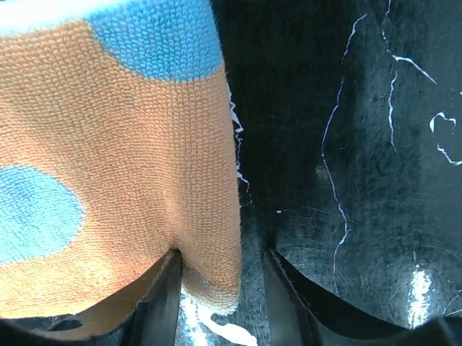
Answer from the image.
Question: Compute the lateral displacement of the towel at (82, 155) from the center of the fingertips.
[A] 4.8 centimetres left [B] 4.8 centimetres right
Answer: A

Question: Along the gripper's pointing direction, would the towel at (82, 155) lie beyond a 2.5 centimetres advance?
[A] Yes [B] No
Answer: B

